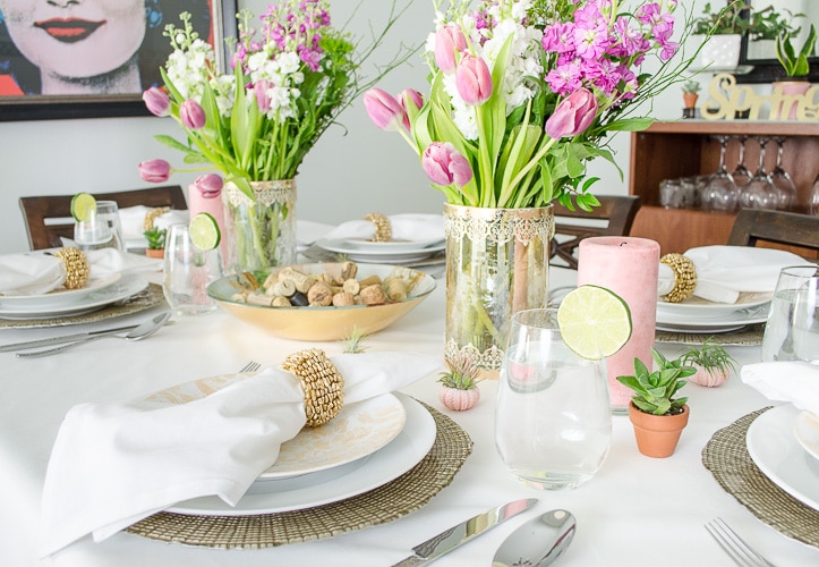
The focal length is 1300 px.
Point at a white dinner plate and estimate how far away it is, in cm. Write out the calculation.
Position in the image: (334, 484)
Endpoints: (171, 512), (434, 437)
Size in pixels = sqrt((434 - 171)^2 + (512 - 437)^2) = 273 px
Physical size ≈ 21.1 cm
Distance = focal length * physical size / size in pixels = 1300 * 21.1 / 273 = 100.5 cm
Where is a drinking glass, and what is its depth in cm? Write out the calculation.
Position in the image: (549, 406)
Endpoints: (534, 311), (563, 488)
Size in pixels = sqrt((563 - 534)^2 + (488 - 311)^2) = 179 px
Physical size ≈ 13.7 cm
Distance = focal length * physical size / size in pixels = 1300 * 13.7 / 179 = 99.5 cm
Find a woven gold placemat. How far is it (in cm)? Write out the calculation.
Position in the image: (322, 516)
Endpoints: (128, 530), (468, 455)
Size in pixels = sqrt((468 - 128)^2 + (530 - 455)^2) = 348 px
Physical size ≈ 25.7 cm
Distance = focal length * physical size / size in pixels = 1300 * 25.7 / 348 = 96.0 cm
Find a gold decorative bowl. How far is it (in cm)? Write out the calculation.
Position in the image: (325, 315)
Endpoints: (228, 311), (434, 288)
Size in pixels = sqrt((434 - 228)^2 + (311 - 288)^2) = 207 px
Physical size ≈ 23.4 cm
Distance = focal length * physical size / size in pixels = 1300 * 23.4 / 207 = 147.0 cm
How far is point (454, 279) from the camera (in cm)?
131.2
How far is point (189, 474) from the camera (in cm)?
94.9
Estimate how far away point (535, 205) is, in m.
1.31
